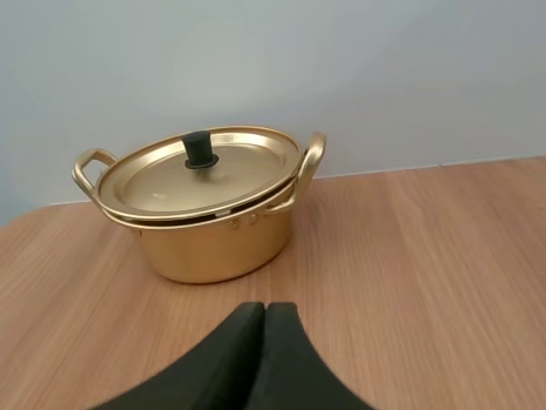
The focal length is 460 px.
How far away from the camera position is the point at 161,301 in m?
0.361

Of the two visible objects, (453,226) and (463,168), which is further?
(463,168)

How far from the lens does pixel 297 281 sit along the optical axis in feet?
1.163

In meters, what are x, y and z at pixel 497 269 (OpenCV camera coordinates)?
(0.168, 0.048, 0.326)

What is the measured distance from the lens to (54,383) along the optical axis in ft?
1.007

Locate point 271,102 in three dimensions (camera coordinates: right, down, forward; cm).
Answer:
(0.0, -10.3, 46.3)

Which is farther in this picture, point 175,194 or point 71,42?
point 71,42

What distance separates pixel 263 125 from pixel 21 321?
0.274 m

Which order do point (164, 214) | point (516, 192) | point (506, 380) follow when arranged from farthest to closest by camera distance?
point (516, 192) > point (164, 214) > point (506, 380)

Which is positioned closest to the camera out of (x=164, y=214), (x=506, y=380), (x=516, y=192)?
(x=506, y=380)

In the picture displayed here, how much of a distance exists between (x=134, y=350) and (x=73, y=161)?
0.897 feet

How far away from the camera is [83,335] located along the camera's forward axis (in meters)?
0.342

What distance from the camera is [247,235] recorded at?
1.122 ft

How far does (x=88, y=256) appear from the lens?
17.11 inches

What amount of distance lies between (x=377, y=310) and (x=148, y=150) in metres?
0.240

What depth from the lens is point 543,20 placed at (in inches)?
15.71

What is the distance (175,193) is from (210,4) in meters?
0.186

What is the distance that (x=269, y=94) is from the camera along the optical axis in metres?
0.459

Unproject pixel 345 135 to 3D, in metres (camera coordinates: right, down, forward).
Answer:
(0.077, -0.073, 0.475)

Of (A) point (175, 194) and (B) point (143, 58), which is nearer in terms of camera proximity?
(A) point (175, 194)

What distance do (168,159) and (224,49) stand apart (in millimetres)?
120

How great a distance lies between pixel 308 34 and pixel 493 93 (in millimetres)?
194

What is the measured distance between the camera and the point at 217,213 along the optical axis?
31.8 cm
